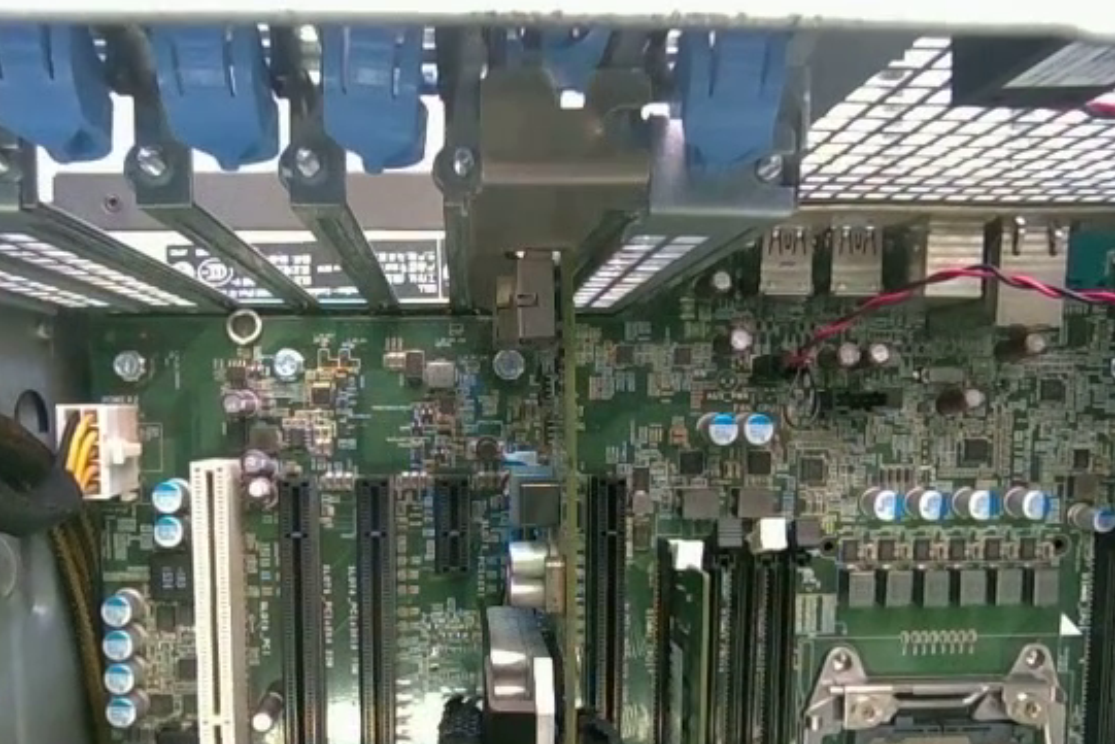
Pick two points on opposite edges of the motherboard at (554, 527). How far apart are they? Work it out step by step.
Real size ~ 26.6 cm
Opposite edges: (139, 487), (1093, 579)
Apparent size = sqrt((1093 - 139)**2 + (579 - 487)**2) = 958 px
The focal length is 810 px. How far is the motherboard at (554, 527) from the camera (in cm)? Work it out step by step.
Depth = focal length * real size / apparent size = 810 * 26.6 / 958 = 22.5 cm
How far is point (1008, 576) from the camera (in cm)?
21.8
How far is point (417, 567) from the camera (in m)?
0.221
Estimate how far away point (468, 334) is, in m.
0.216
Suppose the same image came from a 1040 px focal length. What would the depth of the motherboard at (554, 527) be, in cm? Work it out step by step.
Depth = focal length * real size / apparent size = 1040 * 26.6 / 958 = 28.9 cm
